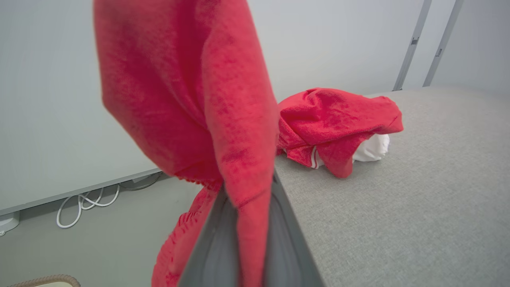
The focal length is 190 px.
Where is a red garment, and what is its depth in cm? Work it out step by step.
Location: (332, 118)
Endpoints: (332, 172), (344, 91)
Size in pixels = √((344 − 332)² + (172 − 91)²) = 82 px
Real size ≈ 10.3 cm
Depth = focal length × real size / size in pixels = 190 × 10.3 / 82 = 23.9 cm
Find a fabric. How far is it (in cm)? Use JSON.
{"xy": [404, 223], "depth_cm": 20.3}
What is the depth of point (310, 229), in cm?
20.7
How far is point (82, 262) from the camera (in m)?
0.51
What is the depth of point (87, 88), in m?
0.51
